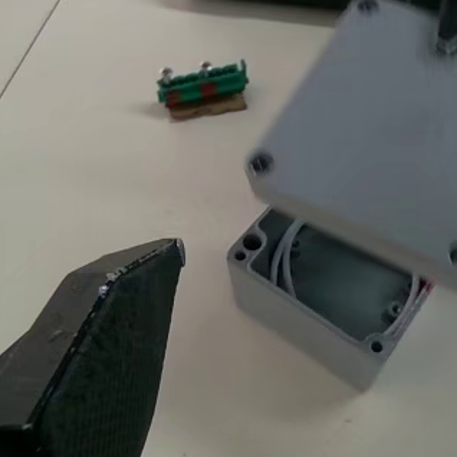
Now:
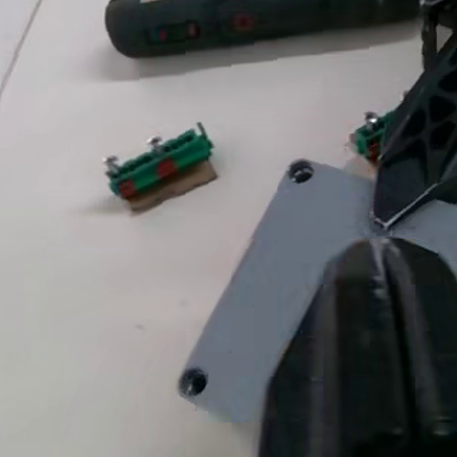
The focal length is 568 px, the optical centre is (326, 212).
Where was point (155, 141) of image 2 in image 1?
[205, 65]
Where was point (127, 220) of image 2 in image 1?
[166, 125]
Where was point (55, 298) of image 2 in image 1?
[97, 173]
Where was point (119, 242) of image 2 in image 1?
[158, 141]
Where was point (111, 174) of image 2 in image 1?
[162, 83]
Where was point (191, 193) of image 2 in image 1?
[224, 115]
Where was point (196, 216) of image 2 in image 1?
[225, 134]
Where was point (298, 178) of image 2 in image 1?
moved
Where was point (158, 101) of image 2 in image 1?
[205, 35]
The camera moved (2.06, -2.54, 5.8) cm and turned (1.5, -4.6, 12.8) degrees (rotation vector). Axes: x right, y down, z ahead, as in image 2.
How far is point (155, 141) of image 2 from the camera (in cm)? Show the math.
In image 1: (205, 65)
Lens distortion: small
Without the rotation = (205, 65) rotated by (-1.5, 4.6, -12.8) degrees = (225, 108)
Disparity in x = 225 - 155 = 70 px
Pixels from centre = 225 - 326 = -101 px
Depth = (focal length * move right - pixels from centre * move ahead) / disparity = (568 * 2.06 - (-101) * 5.8) / 70 = (1170.08 - (-585.8)) / 70 = 1755.88 / 70 = 25.1 cm
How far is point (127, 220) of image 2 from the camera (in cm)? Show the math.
In image 1: (166, 125)
Lens distortion: small
Without the rotation = (166, 125) rotated by (-1.5, 4.6, -12.8) degrees = (201, 173)
Disparity in x = 201 - 127 = 74 px
Pixels from centre = 201 - 326 = -125 px
Depth = (focal length * move right - pixels from centre * move ahead) / disparity = (568 * 2.06 - (-125) * 5.8) / 74 = (1170.08 - (-725)) / 74 = 1895.08 / 74 = 25.6 cm
